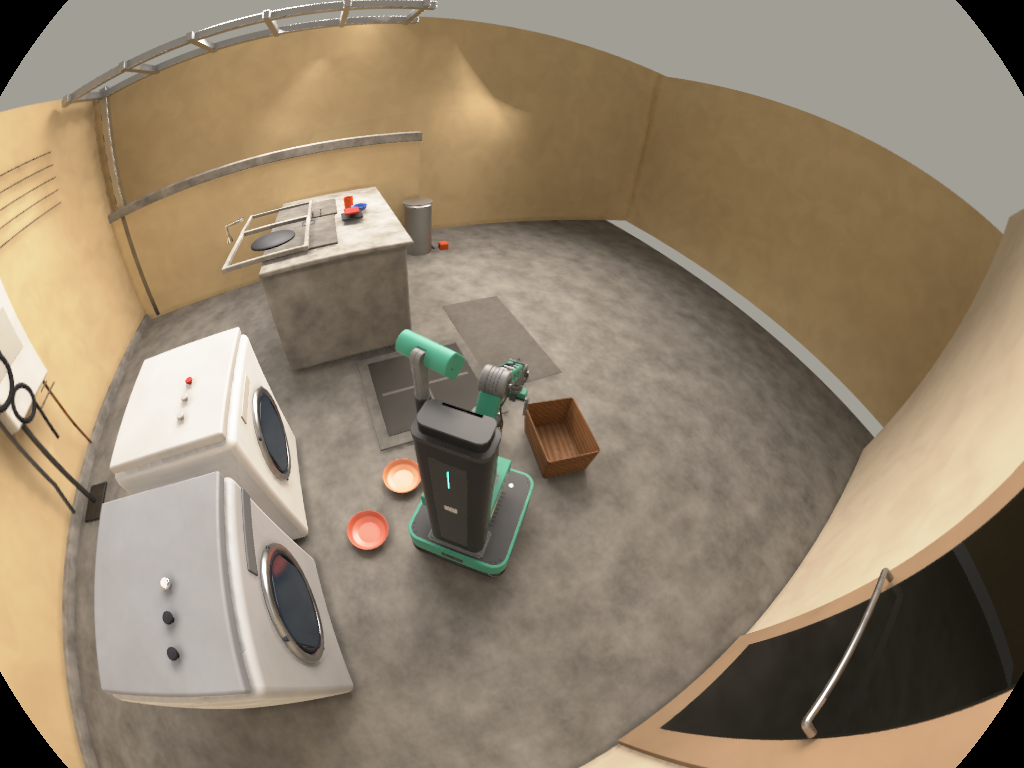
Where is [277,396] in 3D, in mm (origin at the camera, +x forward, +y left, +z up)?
(2148, 1676, -89)

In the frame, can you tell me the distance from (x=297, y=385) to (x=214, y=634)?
203.6 cm

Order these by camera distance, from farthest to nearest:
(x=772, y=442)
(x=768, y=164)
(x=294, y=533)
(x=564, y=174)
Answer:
(x=564, y=174) → (x=768, y=164) → (x=772, y=442) → (x=294, y=533)

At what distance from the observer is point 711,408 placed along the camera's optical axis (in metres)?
2.538

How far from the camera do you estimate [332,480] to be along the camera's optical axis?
5.843ft

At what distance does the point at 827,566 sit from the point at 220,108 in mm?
6347

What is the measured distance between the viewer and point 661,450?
2.194 m

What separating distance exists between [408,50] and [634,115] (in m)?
3.706

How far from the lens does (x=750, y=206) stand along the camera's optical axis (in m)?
3.708

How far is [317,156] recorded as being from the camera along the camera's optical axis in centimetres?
271.4

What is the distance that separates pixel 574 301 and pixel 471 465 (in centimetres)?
284.5

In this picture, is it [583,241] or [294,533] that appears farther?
[583,241]

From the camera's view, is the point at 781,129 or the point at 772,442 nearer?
the point at 772,442

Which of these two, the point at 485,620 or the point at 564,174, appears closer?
the point at 485,620

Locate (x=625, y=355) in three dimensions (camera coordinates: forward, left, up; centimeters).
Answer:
(288.7, -96.1, 24.1)

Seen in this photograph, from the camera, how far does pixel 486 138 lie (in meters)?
3.909

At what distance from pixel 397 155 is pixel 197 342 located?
2993mm

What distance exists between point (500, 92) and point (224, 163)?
3506 millimetres

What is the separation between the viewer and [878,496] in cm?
121.6

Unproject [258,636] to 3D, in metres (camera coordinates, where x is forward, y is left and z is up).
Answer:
(0.594, 0.671, -0.668)

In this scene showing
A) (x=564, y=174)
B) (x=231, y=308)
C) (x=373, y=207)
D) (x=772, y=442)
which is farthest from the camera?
(x=564, y=174)

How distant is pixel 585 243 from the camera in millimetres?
4690

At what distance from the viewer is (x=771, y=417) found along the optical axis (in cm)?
254.2
